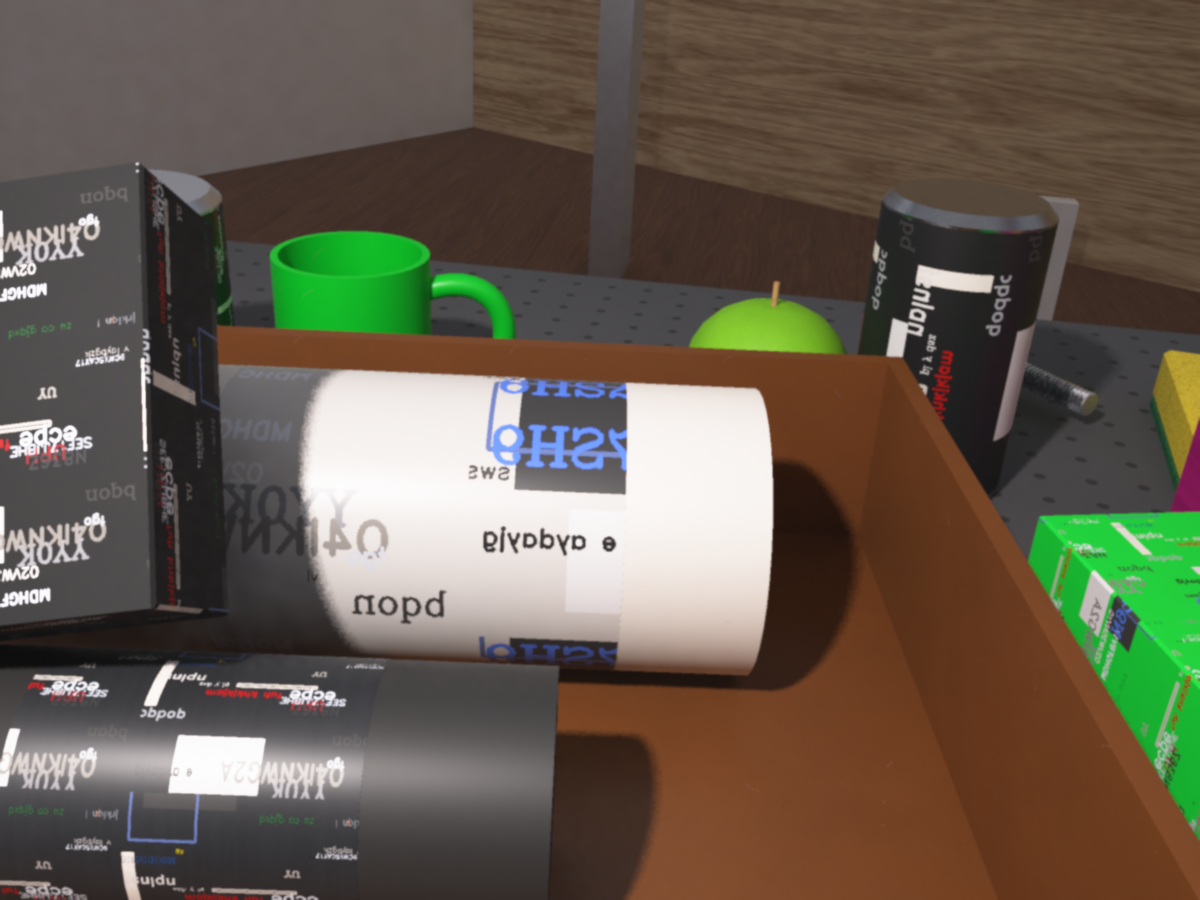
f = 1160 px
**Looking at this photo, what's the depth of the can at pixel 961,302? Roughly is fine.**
430 millimeters.

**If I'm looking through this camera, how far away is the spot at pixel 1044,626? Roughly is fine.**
270 millimeters.

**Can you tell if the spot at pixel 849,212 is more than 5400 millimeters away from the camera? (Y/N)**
N.

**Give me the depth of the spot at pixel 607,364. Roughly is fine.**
414 millimeters.

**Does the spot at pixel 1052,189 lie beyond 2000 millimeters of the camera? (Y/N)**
Y.

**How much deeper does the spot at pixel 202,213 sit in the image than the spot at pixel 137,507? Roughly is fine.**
194 millimeters.

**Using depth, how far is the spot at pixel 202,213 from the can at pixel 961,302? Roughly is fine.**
285 millimeters.

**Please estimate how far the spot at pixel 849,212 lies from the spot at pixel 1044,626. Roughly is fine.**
3327 millimeters.

